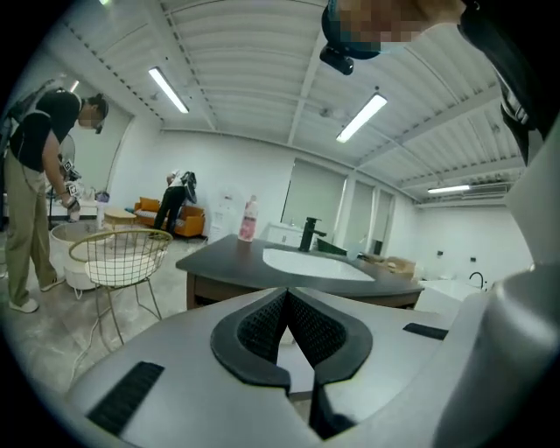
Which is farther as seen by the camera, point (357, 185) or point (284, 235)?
point (357, 185)

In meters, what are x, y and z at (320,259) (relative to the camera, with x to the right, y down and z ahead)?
(0.186, 0.177, 0.623)

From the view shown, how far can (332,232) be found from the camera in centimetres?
333.3

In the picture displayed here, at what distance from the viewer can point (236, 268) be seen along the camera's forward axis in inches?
11.34

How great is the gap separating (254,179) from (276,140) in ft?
3.558

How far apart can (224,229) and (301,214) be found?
179.6 cm

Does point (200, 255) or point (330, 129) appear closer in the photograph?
point (200, 255)

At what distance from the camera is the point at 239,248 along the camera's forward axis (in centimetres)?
45.5

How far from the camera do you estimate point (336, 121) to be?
1945 millimetres

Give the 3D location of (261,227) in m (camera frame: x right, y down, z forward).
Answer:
(-0.500, 0.082, 3.025)

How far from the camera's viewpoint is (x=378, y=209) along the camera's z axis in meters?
3.499

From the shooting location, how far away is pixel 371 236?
3461 mm

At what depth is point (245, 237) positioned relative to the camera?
1.869ft

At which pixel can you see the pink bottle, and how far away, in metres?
(248, 218), 0.568 metres

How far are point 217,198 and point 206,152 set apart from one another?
1.333 metres

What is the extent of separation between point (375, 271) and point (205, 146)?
3.935 m

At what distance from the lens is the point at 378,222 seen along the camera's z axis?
139.08 inches

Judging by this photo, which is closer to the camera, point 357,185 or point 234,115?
point 234,115
